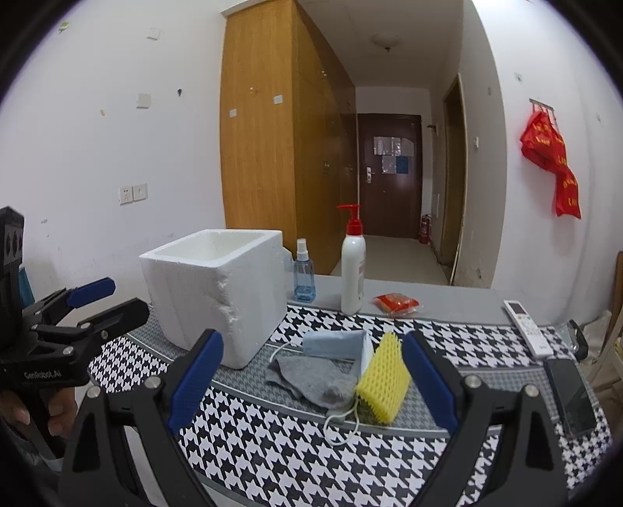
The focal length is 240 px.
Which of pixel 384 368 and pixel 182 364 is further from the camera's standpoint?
pixel 384 368

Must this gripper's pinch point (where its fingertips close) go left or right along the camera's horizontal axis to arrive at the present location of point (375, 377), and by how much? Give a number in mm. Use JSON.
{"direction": "right", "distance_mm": 67}

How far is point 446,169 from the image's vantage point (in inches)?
88.93

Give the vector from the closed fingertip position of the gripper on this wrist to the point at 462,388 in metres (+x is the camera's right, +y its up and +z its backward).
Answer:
(0.052, -0.007, 0.065)

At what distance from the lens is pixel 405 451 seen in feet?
0.583

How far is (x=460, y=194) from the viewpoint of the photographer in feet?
7.366

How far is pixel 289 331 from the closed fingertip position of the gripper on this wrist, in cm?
28.2

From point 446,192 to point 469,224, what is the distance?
3.082ft

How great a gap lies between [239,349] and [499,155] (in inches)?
60.60

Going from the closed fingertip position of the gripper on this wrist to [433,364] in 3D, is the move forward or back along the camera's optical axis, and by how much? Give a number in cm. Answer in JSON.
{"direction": "back", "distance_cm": 5.0}

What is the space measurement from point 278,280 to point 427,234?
3.543 metres

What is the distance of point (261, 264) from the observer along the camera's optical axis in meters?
0.339

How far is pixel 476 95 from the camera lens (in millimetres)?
1075

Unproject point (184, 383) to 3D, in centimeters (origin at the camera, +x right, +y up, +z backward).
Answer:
(-4.6, -4.3, -7.0)

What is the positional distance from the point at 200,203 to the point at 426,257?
2.677 meters

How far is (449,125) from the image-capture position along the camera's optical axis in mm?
2003

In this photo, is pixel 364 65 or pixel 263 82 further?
pixel 364 65

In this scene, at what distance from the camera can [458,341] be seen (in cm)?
33.0

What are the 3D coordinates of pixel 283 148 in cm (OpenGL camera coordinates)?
(-18.1, 73.4, -137.5)

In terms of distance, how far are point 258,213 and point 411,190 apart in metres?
2.813

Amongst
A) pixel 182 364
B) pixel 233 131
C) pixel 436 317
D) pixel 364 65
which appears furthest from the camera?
pixel 364 65

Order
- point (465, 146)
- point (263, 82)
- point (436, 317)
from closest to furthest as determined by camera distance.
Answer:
1. point (436, 317)
2. point (263, 82)
3. point (465, 146)

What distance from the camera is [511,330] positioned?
1.069 feet

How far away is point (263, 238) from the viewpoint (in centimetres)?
35.4

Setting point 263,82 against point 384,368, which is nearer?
point 384,368

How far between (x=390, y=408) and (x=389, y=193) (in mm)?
3799

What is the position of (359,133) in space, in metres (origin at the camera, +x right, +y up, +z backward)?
(0.777, 2.125, -3.386)
